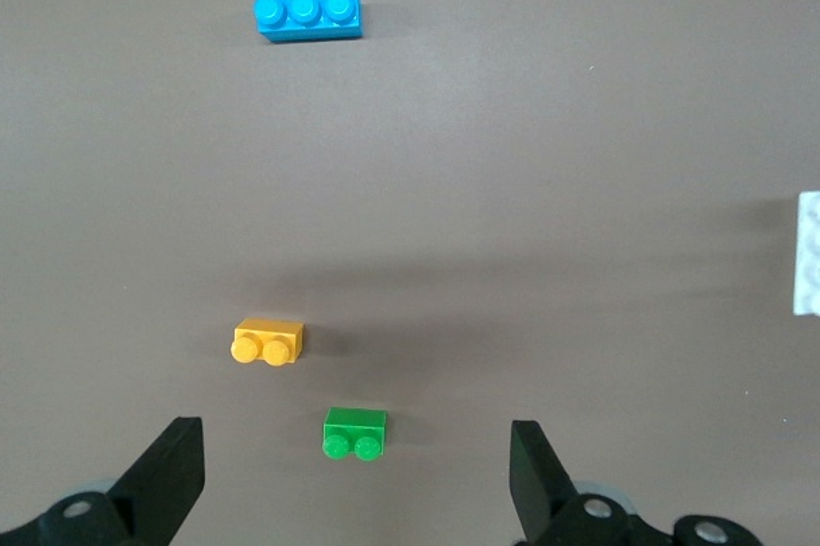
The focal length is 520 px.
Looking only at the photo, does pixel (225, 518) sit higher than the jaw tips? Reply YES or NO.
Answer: NO.
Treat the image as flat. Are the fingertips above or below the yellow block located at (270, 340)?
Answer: In the image, the fingertips are below the yellow block located at (270, 340).
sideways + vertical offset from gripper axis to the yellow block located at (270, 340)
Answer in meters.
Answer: Move 0.111 m left and 0.073 m down.
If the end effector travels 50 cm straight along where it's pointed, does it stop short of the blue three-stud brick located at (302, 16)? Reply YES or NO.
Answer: NO
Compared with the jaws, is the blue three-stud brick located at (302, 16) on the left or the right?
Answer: The answer is left.
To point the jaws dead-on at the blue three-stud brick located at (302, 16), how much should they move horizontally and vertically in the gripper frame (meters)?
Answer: Move 0.070 m left and 0.228 m up.
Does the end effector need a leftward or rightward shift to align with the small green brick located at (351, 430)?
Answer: The answer is left.
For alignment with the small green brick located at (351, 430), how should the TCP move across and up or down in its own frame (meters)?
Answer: It's 0.033 m left and 0.170 m down.
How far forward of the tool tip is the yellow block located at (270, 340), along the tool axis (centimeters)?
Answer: Approximately 34.9 cm.
